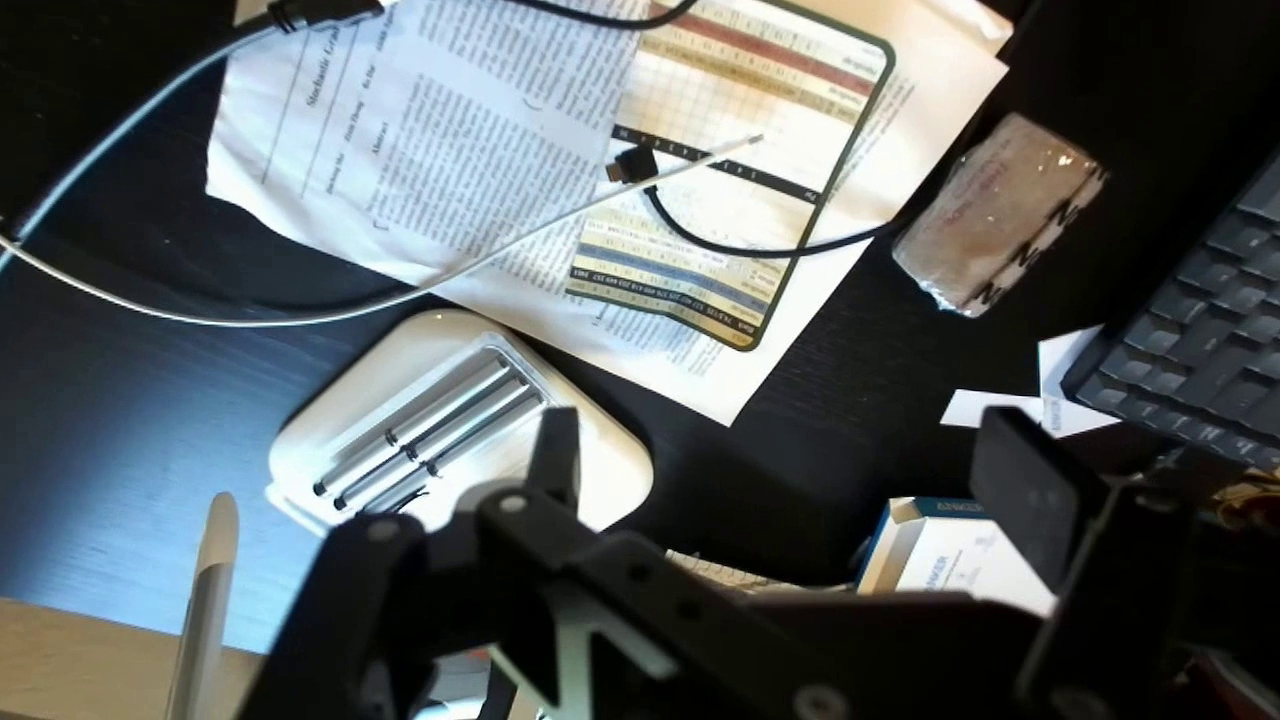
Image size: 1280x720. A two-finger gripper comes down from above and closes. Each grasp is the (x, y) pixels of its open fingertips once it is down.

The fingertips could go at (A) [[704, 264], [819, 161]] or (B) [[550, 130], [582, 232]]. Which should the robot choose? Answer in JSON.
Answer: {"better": "A", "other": "misses"}

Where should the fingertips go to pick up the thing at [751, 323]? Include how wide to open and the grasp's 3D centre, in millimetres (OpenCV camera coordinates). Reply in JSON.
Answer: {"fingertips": [[699, 268], [748, 207]], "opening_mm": 37, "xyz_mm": [36, -57, 342]}

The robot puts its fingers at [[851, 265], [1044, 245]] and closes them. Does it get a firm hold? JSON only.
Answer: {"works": true}

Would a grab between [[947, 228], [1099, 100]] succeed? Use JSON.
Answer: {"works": false, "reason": "finger_hits_object"}

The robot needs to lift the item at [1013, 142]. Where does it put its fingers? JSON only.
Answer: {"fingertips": [[910, 286], [1049, 114]]}

